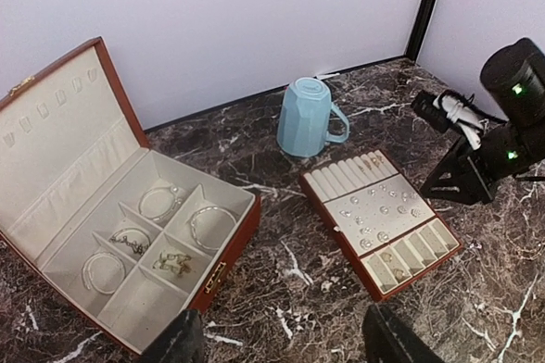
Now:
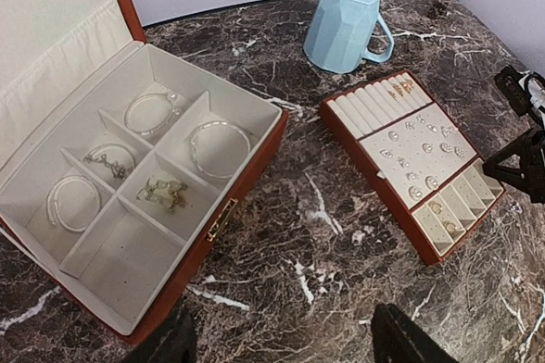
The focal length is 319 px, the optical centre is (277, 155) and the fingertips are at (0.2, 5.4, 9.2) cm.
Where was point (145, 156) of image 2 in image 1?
[157, 236]
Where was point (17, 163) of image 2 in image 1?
[60, 242]
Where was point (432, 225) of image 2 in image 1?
[381, 271]
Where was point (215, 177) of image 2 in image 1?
[211, 249]
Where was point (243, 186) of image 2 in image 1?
[231, 252]
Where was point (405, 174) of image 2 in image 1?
[359, 229]
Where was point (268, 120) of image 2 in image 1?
[245, 204]
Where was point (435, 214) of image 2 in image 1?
[384, 262]
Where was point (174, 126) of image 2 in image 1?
[178, 212]
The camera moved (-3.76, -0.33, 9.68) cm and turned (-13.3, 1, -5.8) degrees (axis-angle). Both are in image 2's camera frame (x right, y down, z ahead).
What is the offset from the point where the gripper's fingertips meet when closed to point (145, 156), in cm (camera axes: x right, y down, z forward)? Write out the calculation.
Same point in image 1: (157, 236)
Lens distortion: small
With the camera's turn undone = (157, 236) rotated by (13.3, -1, 5.8) degrees = (150, 148)
Parallax in y = 148 - 156 = -8 px, too small to triangulate
Depth ≈ 29.2 cm
Right of the camera ≈ -12.9 cm
Down from the camera ≈ 0.1 cm
Offset = (right, down, depth) - fingertips = (-12.9, 0.1, 29.2) - (0.2, 5.4, 9.2) = (-13.1, -5.3, 20.0) cm
Between the fingers? no
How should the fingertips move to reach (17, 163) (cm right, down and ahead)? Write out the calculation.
Same point in image 1: (60, 242)
Lens distortion: too large to triangulate
Depth ≈ 21.3 cm
Right of the camera ≈ -22.7 cm
Down from the camera ≈ 0.7 cm
Offset = (right, down, depth) - fingertips = (-22.7, 0.7, 21.3) - (0.2, 5.4, 9.2) = (-22.9, -4.7, 12.1) cm
Between the fingers? no
